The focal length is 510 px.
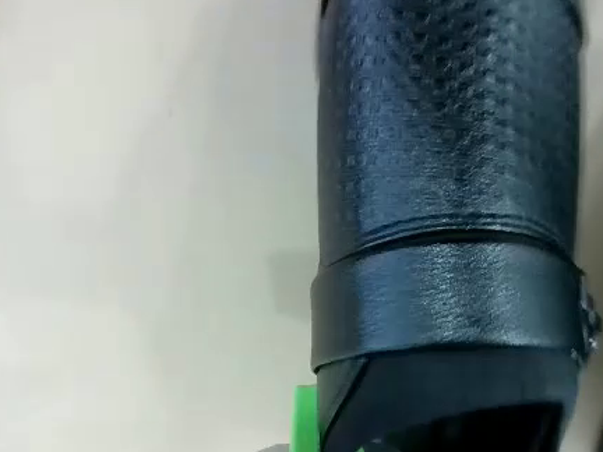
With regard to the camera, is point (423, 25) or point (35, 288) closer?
point (423, 25)

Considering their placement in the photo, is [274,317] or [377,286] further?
[274,317]

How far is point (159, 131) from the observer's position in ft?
0.631

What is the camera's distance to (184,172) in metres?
0.197

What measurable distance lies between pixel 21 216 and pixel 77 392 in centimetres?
10.3

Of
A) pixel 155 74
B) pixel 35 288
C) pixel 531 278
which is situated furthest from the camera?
pixel 35 288

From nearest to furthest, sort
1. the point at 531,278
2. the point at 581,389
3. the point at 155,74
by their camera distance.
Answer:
the point at 531,278 → the point at 155,74 → the point at 581,389

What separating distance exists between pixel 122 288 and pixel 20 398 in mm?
122

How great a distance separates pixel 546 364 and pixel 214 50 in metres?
0.150

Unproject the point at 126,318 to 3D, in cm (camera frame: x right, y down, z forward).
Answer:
(-8.3, 4.3, 22.8)

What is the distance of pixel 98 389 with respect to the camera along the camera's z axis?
0.812 feet

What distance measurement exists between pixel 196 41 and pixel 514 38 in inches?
4.56

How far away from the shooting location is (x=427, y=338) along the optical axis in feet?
0.315

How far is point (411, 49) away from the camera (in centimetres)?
10.9

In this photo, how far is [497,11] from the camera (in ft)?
0.344

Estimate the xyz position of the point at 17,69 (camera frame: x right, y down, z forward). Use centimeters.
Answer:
(-12.3, -7.0, 19.0)

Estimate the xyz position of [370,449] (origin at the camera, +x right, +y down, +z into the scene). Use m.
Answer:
(0.015, 0.051, 0.106)

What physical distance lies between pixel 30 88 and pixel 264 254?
0.411 feet

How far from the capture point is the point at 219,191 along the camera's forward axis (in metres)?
0.198

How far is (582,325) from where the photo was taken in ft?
0.341

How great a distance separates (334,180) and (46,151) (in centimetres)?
14.7

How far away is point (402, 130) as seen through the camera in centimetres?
10.9

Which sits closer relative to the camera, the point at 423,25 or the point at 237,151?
the point at 423,25
